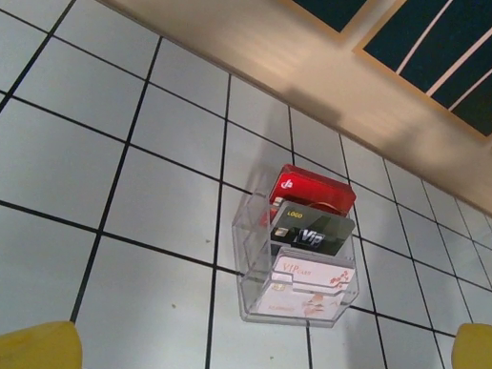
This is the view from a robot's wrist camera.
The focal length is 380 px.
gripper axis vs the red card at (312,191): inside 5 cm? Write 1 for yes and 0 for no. 0
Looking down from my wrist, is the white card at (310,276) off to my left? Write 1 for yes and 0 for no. 0
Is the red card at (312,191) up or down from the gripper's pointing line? Down.
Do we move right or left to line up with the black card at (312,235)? Right.
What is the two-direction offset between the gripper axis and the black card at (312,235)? 4.6 cm right; 11.0 cm down.
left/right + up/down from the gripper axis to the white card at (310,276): 4.1 cm right; 13.0 cm down.
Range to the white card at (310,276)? 32.7 cm.
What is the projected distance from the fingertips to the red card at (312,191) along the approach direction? 24.9 cm.
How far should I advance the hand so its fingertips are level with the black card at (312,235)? 23.4 cm.
